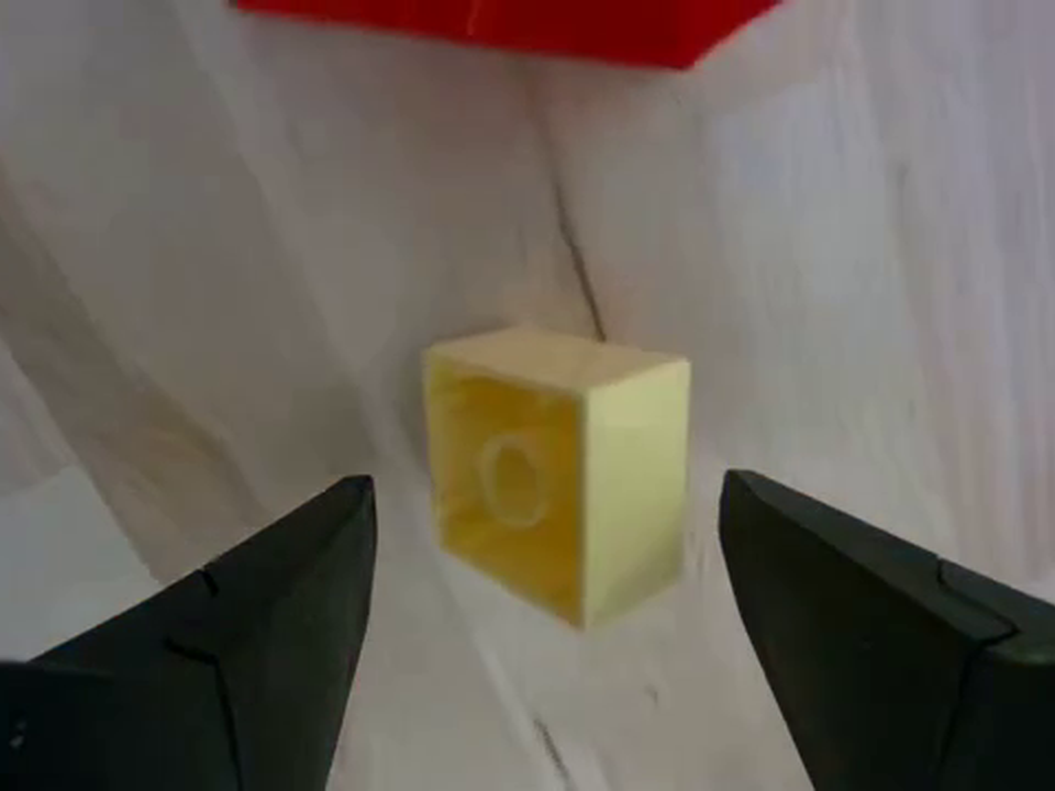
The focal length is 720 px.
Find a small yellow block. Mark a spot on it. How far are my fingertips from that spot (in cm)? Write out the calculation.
Where the fingertips would meet: pixel (568, 516), depth ≈ 10.9 cm
Small yellow block: pixel (554, 466), depth ≈ 8.5 cm
Forward = object depth − fingertip depth = 8.5 − 10.9 = -2.4 cm
Right of the fingertips ≈ -0.4 cm
Down from the fingertips ≈ -1.0 cm
Total distance = √(forward² + right² + down²) = √((-2.4)² + (-0.4)² + (-1.0)²) = 2.6 cm
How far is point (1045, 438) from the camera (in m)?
0.12
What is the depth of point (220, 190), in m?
0.10
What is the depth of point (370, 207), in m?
0.10
